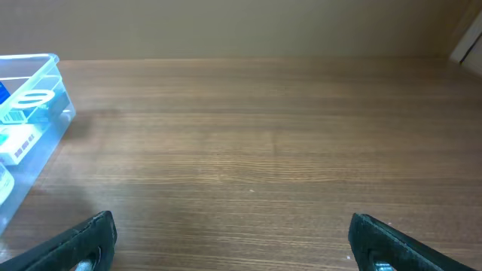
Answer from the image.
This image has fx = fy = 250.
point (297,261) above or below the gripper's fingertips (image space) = Below.
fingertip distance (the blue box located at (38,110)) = 0.35 metres.
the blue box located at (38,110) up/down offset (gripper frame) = 0.03 metres down.
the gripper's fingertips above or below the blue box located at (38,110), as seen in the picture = Below.
